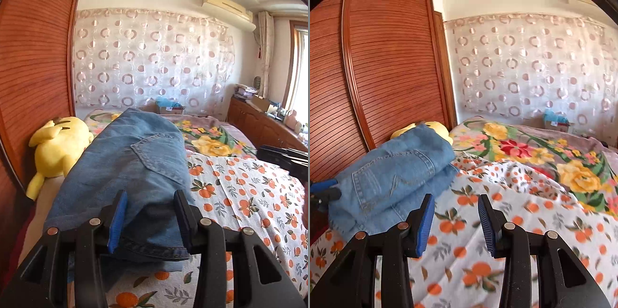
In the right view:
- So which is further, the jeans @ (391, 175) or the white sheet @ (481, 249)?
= jeans
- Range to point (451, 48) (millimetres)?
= 1678
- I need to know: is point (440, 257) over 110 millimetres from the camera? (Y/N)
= Y
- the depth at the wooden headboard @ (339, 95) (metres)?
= 0.472
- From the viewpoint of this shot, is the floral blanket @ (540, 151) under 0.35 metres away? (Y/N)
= N
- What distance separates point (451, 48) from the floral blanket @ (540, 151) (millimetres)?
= 1793
